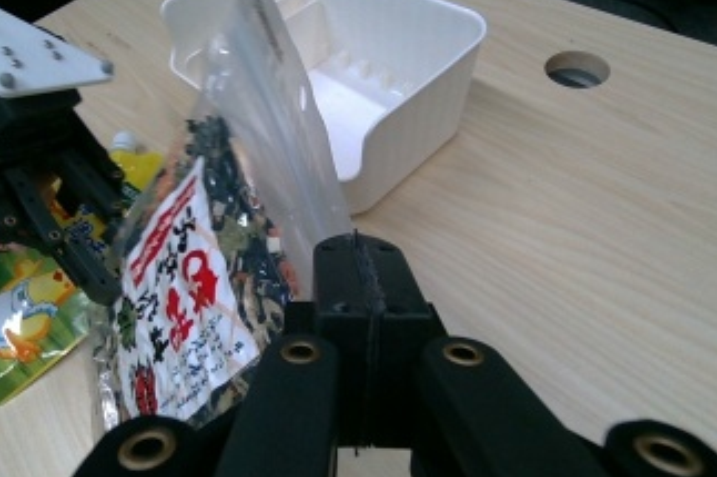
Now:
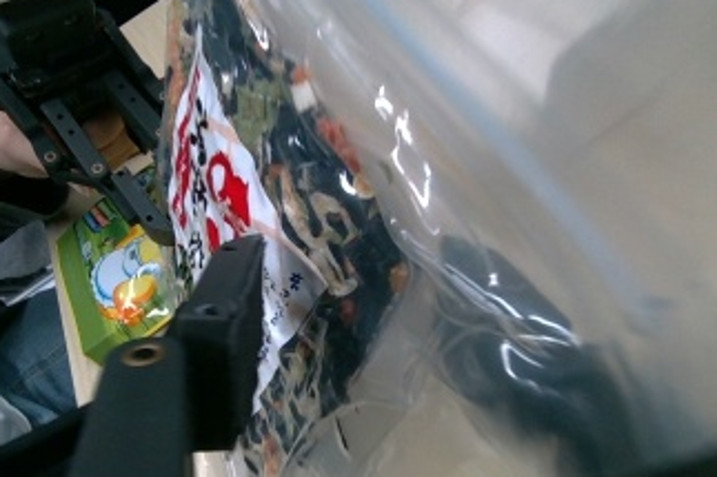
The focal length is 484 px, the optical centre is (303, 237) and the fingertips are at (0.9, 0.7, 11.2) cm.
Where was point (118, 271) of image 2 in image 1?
[7, 313]
